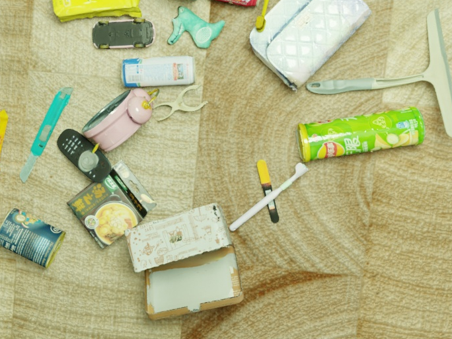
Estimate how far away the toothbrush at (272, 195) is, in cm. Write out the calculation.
Opposite edges: (230, 230), (305, 165)
True size across the view ≈ 18.5 cm
Apparent size = √((305 - 230)² + (230 - 165)²) = 99 px
Focal length ≈ 610 px
Distance from the camera = focal length × true size / apparent size = 610 × 18.5 / 99 = 114.0 cm
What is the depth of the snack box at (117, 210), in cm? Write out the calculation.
Opposite edges: (85, 228), (141, 183)
True size across the view ≈ 13.5 cm
Apparent size = √((141 - 85)² + (228 - 183)²) = 72 px
Distance from the camera = focal length × true size / apparent size = 610 × 13.5 / 72 = 114.4 cm
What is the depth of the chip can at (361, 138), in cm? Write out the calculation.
Opposite edges: (298, 143), (424, 124)
True size across the view ≈ 23.0 cm
Apparent size = √((424 - 298)² + (143 - 124)²) = 127 px
Distance from the camera = focal length × true size / apparent size = 610 × 23.0 / 127 = 110.5 cm
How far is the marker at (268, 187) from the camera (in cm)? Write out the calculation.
Opposite edges: (260, 159), (276, 223)
True size across the view ≈ 12.2 cm
Apparent size = √((276 - 260)² + (223 - 159)²) = 66 px
Distance from the camera = focal length × true size / apparent size = 610 × 12.2 / 66 = 112.8 cm
